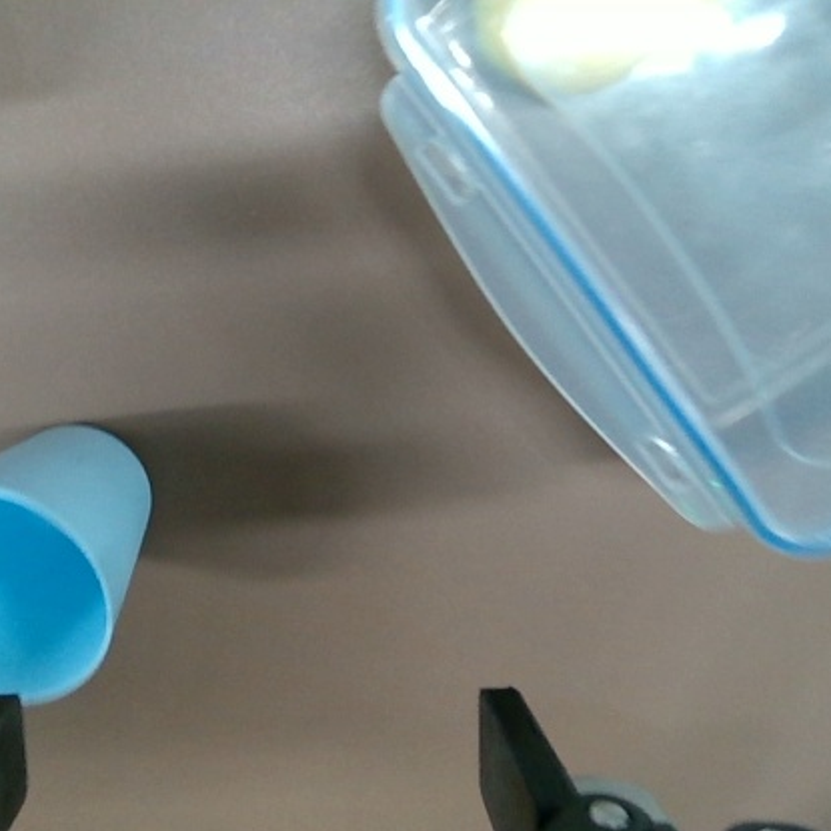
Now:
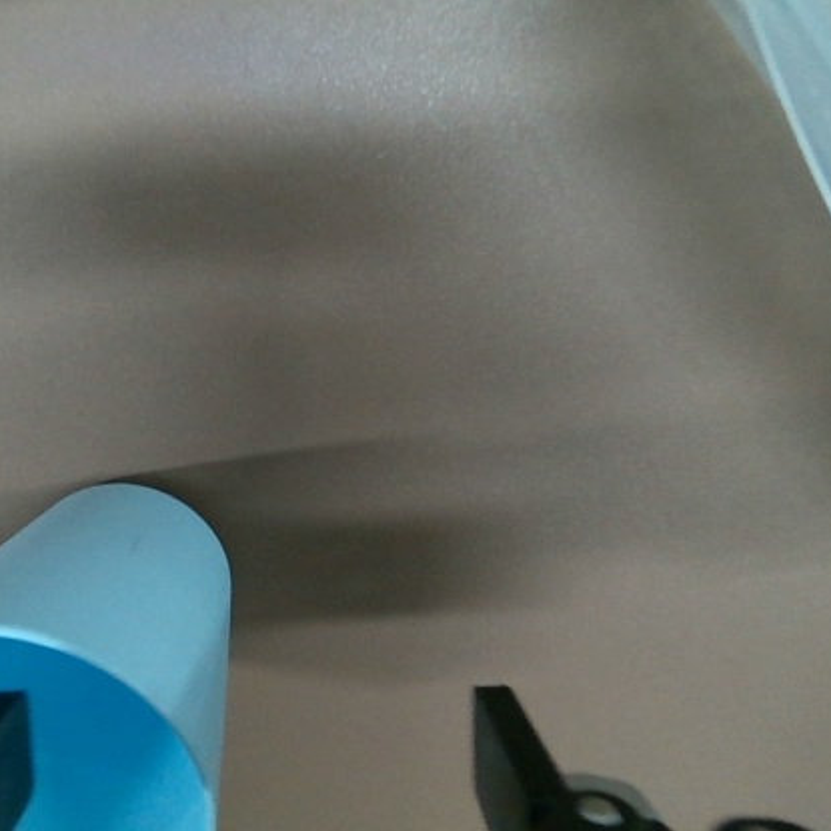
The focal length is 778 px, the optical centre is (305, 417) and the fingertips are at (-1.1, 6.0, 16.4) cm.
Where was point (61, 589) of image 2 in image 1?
[38, 480]
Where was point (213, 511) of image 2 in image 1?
[142, 449]
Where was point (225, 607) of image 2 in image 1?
[145, 513]
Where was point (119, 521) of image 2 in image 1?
[79, 447]
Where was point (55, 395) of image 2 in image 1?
[36, 362]
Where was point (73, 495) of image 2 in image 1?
[47, 432]
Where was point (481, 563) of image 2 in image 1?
[326, 490]
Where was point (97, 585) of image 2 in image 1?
[55, 479]
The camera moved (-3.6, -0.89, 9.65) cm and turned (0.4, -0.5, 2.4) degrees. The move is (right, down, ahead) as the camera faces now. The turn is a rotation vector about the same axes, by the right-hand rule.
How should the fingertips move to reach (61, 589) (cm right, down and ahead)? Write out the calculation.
Match in image 1: (38, 480)
Lens distortion: small
Without the rotation = (38, 480) rotated by (-0.4, 0.5, -2.4) degrees = (48, 496)
Parallax in y = 496 − 589 = -93 px
Pixels from centre = 496 − 417 = 79 px
Depth = (focal length × move down − pixels from centre × move ahead) / parallax = (778 × (-0.89) − 79 × 9.65) / (-93) = (-692.42 − 762.35) / (-93) = -1454.77 / (-93) = 15.6 cm
Right of the camera = (x − centre x) × depth / focal length = (61 − 305) × 15.6 / 778 = -4.9 cm
Down from the camera = (y − centre y) × depth / focal length = (589 − 417) × 15.6 / 778 = 3.4 cm
From the fingertips = (right, down, depth) − fingertips = (-4.9, 3.4, 15.6) − (-1.1, 6.0, 16.4) = (-3.8, -2.6, -0.8) cm
Is that point where the fingertips would close? no
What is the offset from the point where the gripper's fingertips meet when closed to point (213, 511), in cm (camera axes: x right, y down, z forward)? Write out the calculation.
Match in image 1: (142, 449)
Lens distortion: small
Without the rotation = (142, 449) rotated by (-0.4, 0.5, -2.4) degrees = (151, 461)
Parallax in x = 151 − 213 = -62 px
Pixels from centre = 151 − 305 = -154 px
Depth = (focal length × move right − pixels from centre × move ahead) / parallax = (778 × (-3.6) − (-154) × 9.65) / (-62) = (-2800.8 − (-1486.1)) / (-62) = -1314.7 / (-62) = 21.2 cm
Right of the camera = (x − centre x) × depth / focal length = (213 − 305) × 21.2 / 778 = -2.5 cm
Down from the camera = (y − centre y) × depth / focal length = (511 − 417) × 21.2 / 778 = 2.6 cm
From the fingertips = (right, down, depth) − fingertips = (-2.5, 2.6, 21.2) − (-1.1, 6.0, 16.4) = (-1.4, -3.4, 4.8) cm
Is that point where the fingertips would close? no
